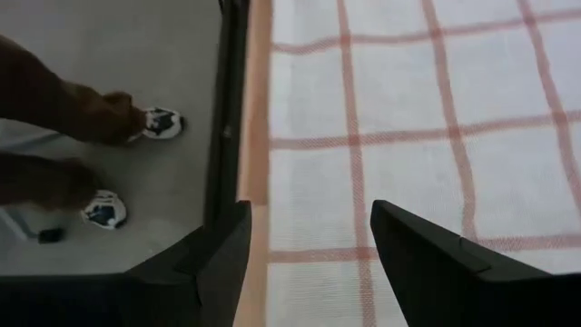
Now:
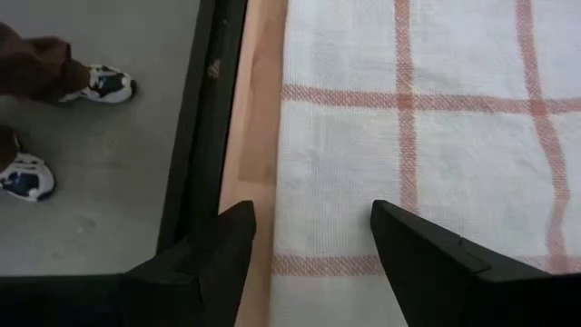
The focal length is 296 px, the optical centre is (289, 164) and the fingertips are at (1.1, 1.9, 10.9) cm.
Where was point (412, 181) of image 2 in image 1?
[361, 195]
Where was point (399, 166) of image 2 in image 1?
[352, 186]
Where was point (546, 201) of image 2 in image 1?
[459, 202]
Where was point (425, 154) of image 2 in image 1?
[370, 177]
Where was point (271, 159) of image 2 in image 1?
[265, 190]
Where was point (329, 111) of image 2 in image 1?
[301, 153]
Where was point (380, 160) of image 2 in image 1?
[338, 183]
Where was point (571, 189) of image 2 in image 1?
[477, 192]
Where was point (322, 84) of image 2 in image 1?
[296, 135]
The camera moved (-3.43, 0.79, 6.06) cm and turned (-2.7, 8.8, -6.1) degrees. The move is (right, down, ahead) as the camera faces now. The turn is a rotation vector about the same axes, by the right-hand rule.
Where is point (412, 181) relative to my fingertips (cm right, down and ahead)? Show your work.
Same point in image 1: (361, 195)
Lens distortion: small
With the camera's turn undone = (361, 195) rotated by (2.7, -8.8, 6.1) degrees = (311, 185)
Shift in x = 311 - 412 = -101 px
Pixels from centre = 311 - 289 = 22 px
Depth = (focal length * move right - pixels from centre * move ahead) / shift = (296 * (-3.43) - 22 * 6.06) / (-101) = (-1015.28 - 133.32) / (-101) = -1148.6 / (-101) = 11.4 cm
Right of the camera = (x - centre x) * depth / focal length = (412 - 289) * 11.4 / 296 = 4.7 cm
Down from the camera = (y - centre y) * depth / focal length = (181 - 164) * 11.4 / 296 = 0.7 cm
Offset = (right, down, depth) - fingertips = (4.7, 0.7, 11.4) - (1.1, 1.9, 10.9) = (3.6, -1.2, 0.5) cm
If I closed now, would that point be between the fingertips? maybe
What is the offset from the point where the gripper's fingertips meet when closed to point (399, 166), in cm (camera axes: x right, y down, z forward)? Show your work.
Same point in image 1: (352, 186)
Lens distortion: small
With the camera's turn undone = (352, 186) rotated by (2.7, -8.8, 6.1) degrees = (304, 176)
Shift in x = 304 - 399 = -95 px
Pixels from centre = 304 - 289 = 15 px
Depth = (focal length * move right - pixels from centre * move ahead) / shift = (296 * (-3.43) - 15 * 6.06) / (-95) = (-1015.28 - 90.9) / (-95) = -1106.18 / (-95) = 11.6 cm
Right of the camera = (x - centre x) * depth / focal length = (399 - 289) * 11.6 / 296 = 4.3 cm
Down from the camera = (y - centre y) * depth / focal length = (166 - 164) * 11.6 / 296 = 0.1 cm
Offset = (right, down, depth) - fingertips = (4.3, 0.1, 11.6) - (1.1, 1.9, 10.9) = (3.2, -1.8, 0.7) cm
If I closed now, would that point be between the fingertips? maybe
